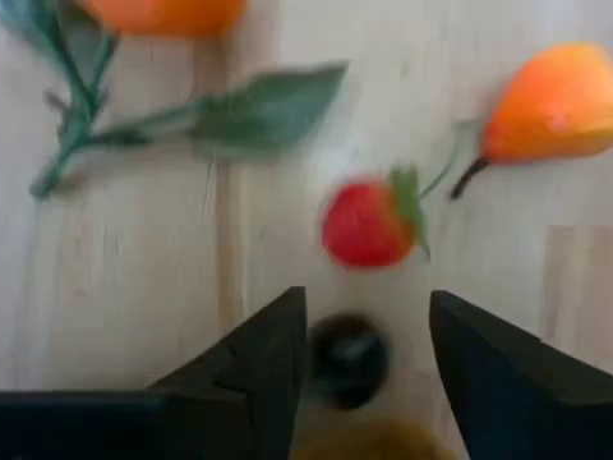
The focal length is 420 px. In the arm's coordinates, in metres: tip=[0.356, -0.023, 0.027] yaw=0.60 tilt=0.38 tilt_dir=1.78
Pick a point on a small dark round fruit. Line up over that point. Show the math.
Small dark round fruit: at (349, 360)
Spot straight below the gripper: (358, 297)
Gap right in the image ≈ -0.004 m
Gap up in the image ≈ -0.018 m
Image right, in the arm's axes = (cos(yaw), sin(yaw)) = (cos(0.60), sin(0.60)) = (0.825, 0.565)
Image up, in the arm's axes = (-sin(yaw), cos(yaw)) = (-0.565, 0.825)
Move = gap right × image right + gap up × image up = -0.004 × (0.825, 0.565) + (-0.018) × (-0.565, 0.825) = (0.007, -0.017) m
New position = tip + move = (0.356, -0.023) + (0.007, -0.017) = (0.363, -0.040) m
Length of the move = √(0.007² + (-0.017)²) = 0.018 m
Lined up already (within 0.02 m)? 0.018 < 0.02, so yes
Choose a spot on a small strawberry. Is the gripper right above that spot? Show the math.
Small strawberry: at (365, 224)
Spot straight below the gripper: (358, 297)
Gap right in the image ≈ 0.001 m
Gap up in the image ≈ 0.021 m
Image right, in the arm's axes = (cos(yaw), sin(yaw)) = (cos(0.60), sin(0.60)) = (0.825, 0.565)
Image up, in the arm's axes = (-sin(yaw), cos(yaw)) = (-0.565, 0.825)
Move = gap right × image right + gap up × image up = 0.001 × (0.825, 0.565) + 0.021 × (-0.565, 0.825) = (-0.011, 0.018) m
New position = tip + move = (0.356, -0.023) + (-0.011, 0.018) = (0.345, -0.005) m
Length of the move = √((-0.011)² + 0.018²) = 0.021 m
Lined up (within 0.02 m)? 0.021 ≥ 0.02, so no
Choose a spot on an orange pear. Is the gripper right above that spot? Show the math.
Orange pear: at (557, 104)
Spot straight below the gripper: (358, 297)
Gap right in the image ≈ 0.046 m
Gap up in the image ≈ 0.051 m
Image right, in the arm's axes = (cos(yaw), sin(yaw)) = (cos(0.60), sin(0.60)) = (0.825, 0.565)
Image up, in the arm's axes = (-sin(yaw), cos(yaw)) = (-0.565, 0.825)
Move = gap right × image right + gap up × image up = 0.046 × (0.825, 0.565) + 0.051 × (-0.565, 0.825) = (0.009, 0.068) m
New position = tip + move = (0.356, -0.023) + (0.009, 0.068) = (0.365, 0.045) m
Length of the move = √(0.009² + 0.068²) = 0.069 m
Lined up (within 0.02 m)? 0.069 ≥ 0.02, so no
